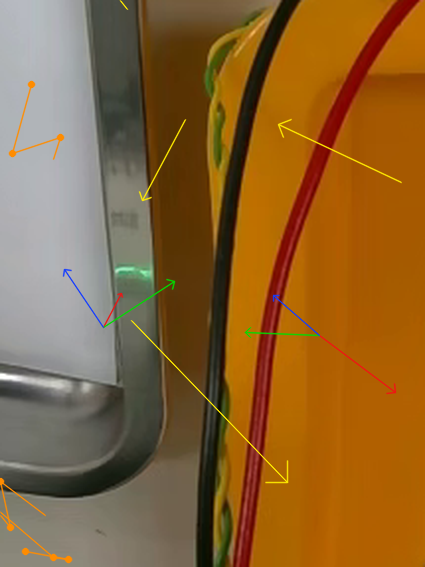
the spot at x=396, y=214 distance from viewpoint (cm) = 19.7
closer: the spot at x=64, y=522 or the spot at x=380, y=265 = spot at x=380, y=265
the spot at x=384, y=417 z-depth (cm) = 22.3
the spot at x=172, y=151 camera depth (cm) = 20.5
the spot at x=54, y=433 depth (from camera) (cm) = 22.9
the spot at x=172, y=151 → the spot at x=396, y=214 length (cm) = 5.9
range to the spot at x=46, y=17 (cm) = 19.3
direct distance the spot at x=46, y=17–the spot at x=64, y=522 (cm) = 17.2
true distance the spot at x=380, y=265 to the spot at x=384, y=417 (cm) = 4.8
